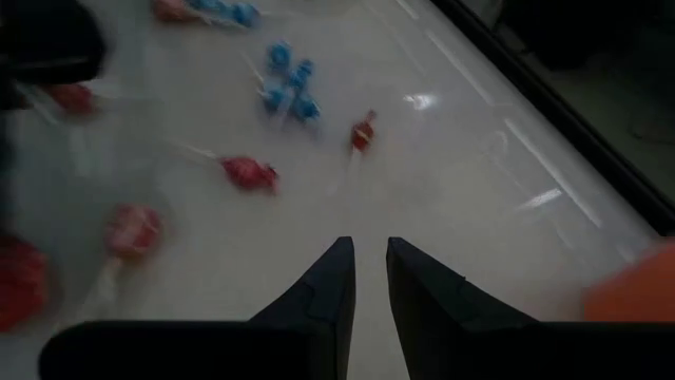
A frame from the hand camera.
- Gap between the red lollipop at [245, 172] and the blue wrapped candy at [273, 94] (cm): 6
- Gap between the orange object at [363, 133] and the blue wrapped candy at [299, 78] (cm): 6
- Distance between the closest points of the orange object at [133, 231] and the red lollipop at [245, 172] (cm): 5
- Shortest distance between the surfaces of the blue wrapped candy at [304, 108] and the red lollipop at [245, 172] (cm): 6
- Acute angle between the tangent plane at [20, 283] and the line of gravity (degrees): 62
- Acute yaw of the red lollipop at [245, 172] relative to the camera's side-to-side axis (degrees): 3
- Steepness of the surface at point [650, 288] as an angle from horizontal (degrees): 86
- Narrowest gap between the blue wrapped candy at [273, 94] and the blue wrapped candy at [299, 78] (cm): 1
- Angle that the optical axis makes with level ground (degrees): 55
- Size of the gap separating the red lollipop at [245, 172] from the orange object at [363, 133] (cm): 7
